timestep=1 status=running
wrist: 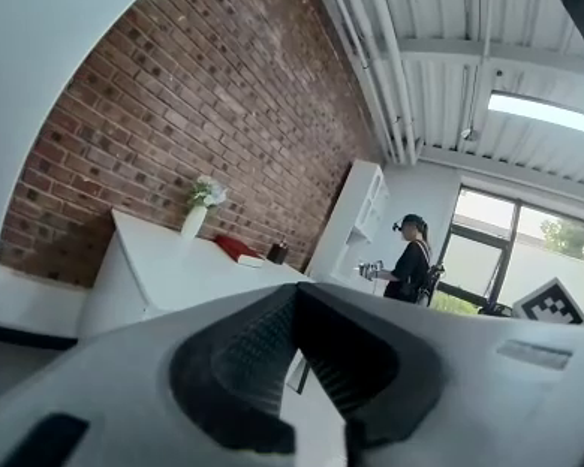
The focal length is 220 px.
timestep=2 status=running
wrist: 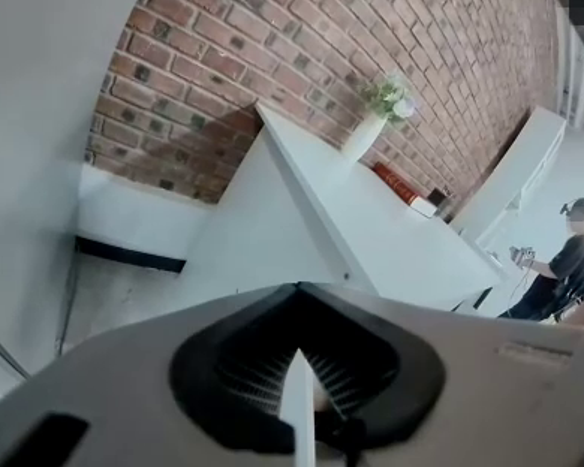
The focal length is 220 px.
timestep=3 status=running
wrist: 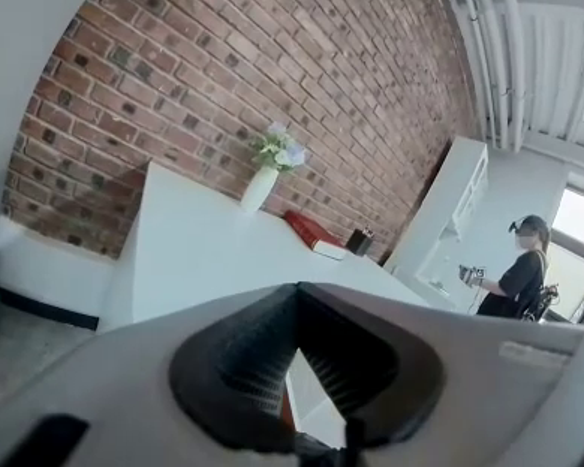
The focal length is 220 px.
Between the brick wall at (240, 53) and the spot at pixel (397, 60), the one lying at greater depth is the spot at pixel (397, 60).
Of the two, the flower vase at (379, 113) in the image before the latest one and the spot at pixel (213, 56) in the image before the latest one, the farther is the flower vase at (379, 113) in the image before the latest one.
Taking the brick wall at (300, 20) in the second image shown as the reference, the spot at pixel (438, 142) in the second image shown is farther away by 555 mm.
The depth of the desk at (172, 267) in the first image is 704 mm.
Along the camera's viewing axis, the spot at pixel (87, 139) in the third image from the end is 621 mm out.
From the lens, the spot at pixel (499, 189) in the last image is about 2165 mm away.
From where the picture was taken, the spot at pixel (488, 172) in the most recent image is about 2260 mm away.
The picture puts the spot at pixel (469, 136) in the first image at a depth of 1787 mm.
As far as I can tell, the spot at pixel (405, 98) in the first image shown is 1748 mm from the camera.
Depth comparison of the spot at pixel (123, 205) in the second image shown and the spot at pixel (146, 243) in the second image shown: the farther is the spot at pixel (146, 243) in the second image shown.
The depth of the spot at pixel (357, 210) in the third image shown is 1322 mm.
